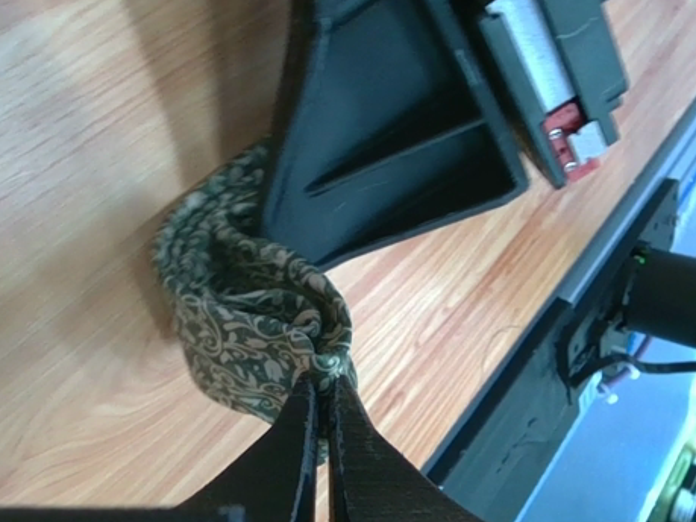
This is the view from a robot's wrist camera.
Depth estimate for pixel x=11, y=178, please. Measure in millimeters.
143
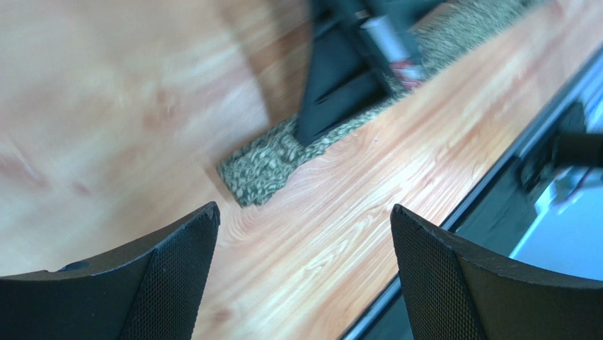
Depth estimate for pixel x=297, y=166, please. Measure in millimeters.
249
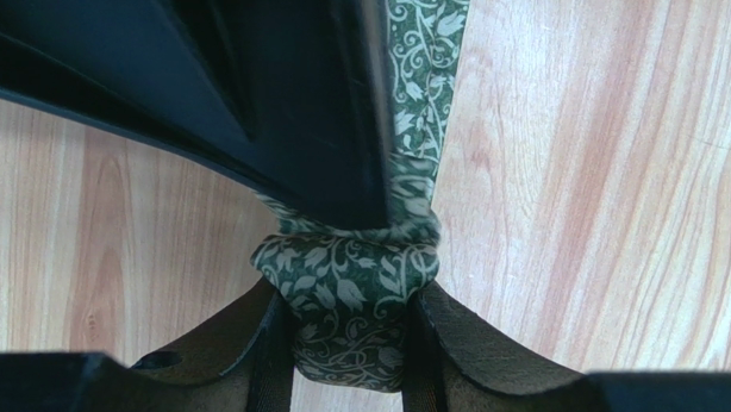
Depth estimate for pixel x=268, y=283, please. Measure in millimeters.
114
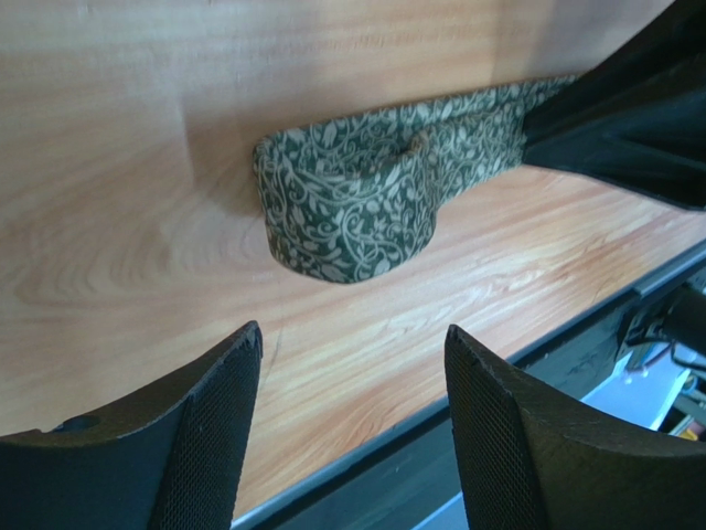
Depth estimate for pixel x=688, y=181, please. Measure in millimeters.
205
